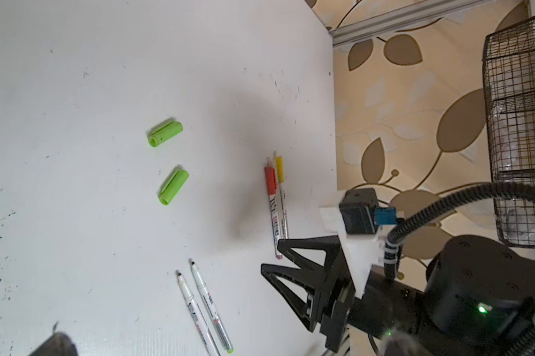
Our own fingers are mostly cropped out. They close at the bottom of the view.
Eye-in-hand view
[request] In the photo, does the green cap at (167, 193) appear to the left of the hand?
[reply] Yep.
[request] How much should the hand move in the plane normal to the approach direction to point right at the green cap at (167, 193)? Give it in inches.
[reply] Left by 2.5 in and down by 2.8 in.
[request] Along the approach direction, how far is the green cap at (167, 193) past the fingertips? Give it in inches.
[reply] Around 8.2 in.
